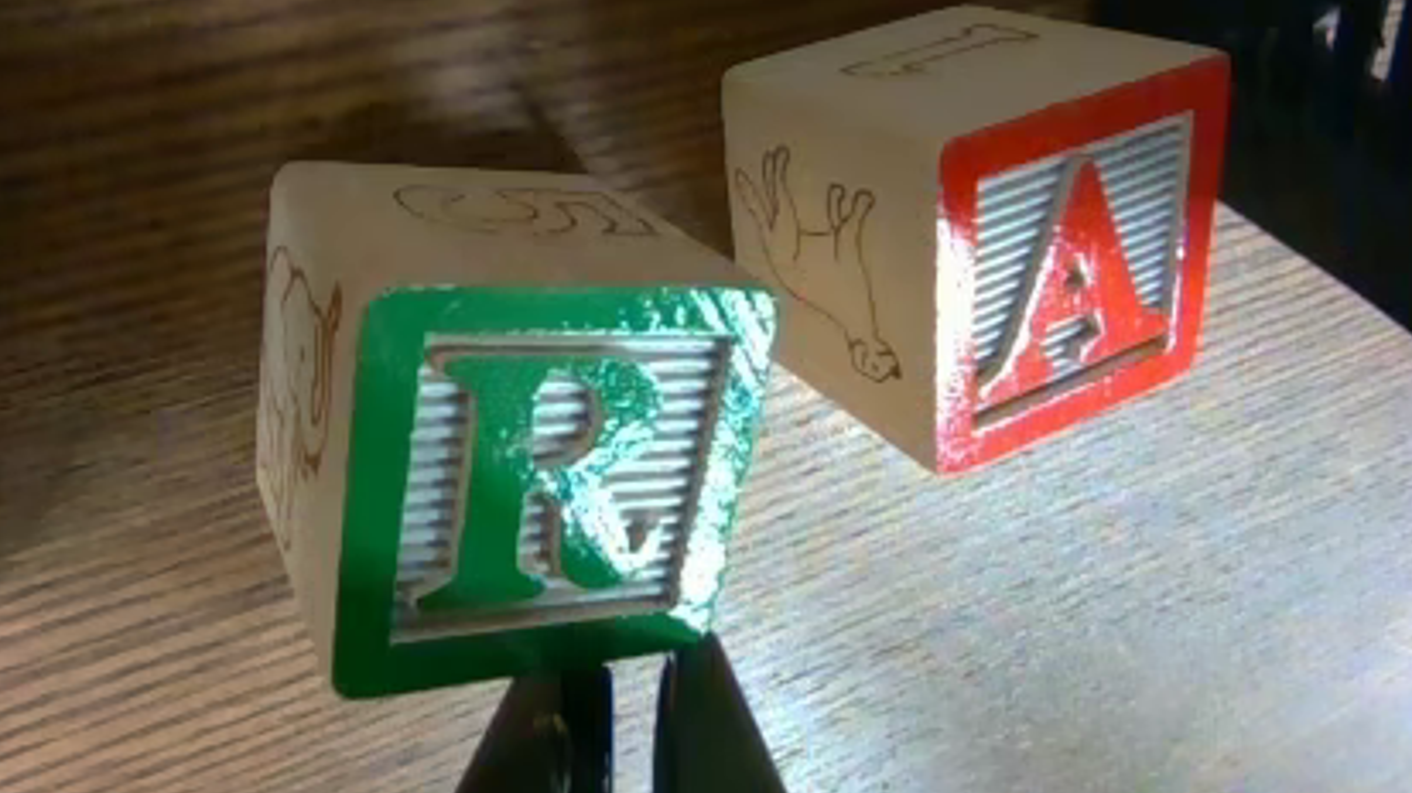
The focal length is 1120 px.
[request] Measuring distance in pixels from the image's bottom edge, which of the animal drawing at pixel (302, 316) or the cube at pixel (972, 148) is farther?
[reply] The cube.
[request] When the cube at pixel (972, 148) is dragged toward the photo's centre, which side of it trails, left or right?
[reply] Right.
[request] Suppose someone rolled the cube at pixel (972, 148) directly at the animal drawing at pixel (302, 316). Would it head toward the left or right of the photo?
[reply] Left.
[request] Does a tool sliding straight from the block at pixel (514, 346) to the animal drawing at pixel (302, 316) move toward the image's left edge?
[reply] Yes.
